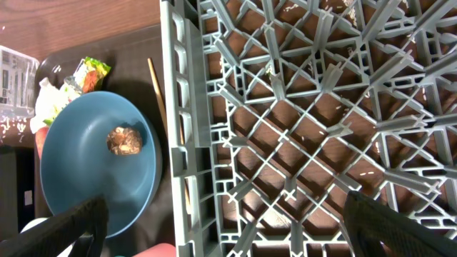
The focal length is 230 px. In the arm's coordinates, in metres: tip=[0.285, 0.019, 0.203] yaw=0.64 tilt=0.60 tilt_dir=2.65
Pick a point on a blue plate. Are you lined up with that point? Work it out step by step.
Blue plate: pixel (84, 172)
Going straight down, the gripper lands at: (273, 172)
Error right in the image ≈ -0.301 m
Error up in the image ≈ -0.008 m
Image right, in the arm's axes = (cos(yaw), sin(yaw)) = (cos(0.64), sin(0.64)) = (0.802, 0.597)
Image up, in the arm's axes = (-sin(yaw), cos(yaw)) = (-0.597, 0.802)
Move = error right × image right + error up × image up = -0.301 × (0.802, 0.597) + (-0.008) × (-0.597, 0.802) = (-0.237, -0.186) m
New position = tip + move = (0.285, 0.019) + (-0.237, -0.186) = (0.048, -0.167) m
Length of the move = √((-0.237)² + (-0.186)²) = 0.301 m
Lined up (within 0.02 m)? 0.301 ≥ 0.02, so no
